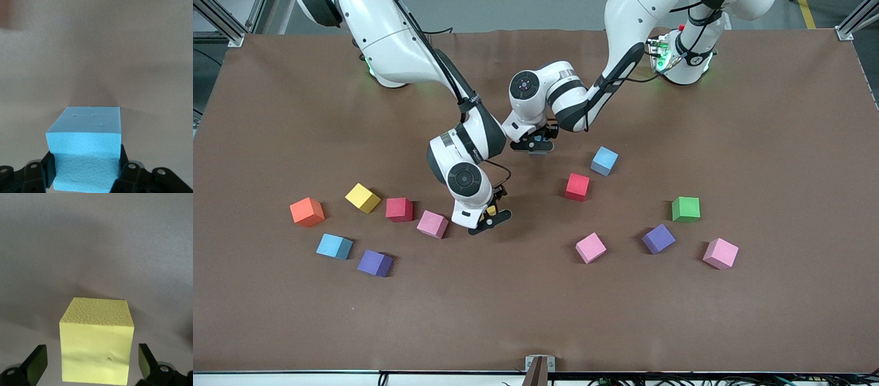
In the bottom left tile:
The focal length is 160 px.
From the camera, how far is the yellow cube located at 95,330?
I'd estimate 0.127 m.

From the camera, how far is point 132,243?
I'd estimate 0.160 m.

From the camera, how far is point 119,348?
I'd estimate 0.129 m.

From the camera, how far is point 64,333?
I'd estimate 0.129 m.

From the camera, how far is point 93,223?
I'd estimate 0.156 m.

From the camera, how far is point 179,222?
I'd estimate 0.151 m.

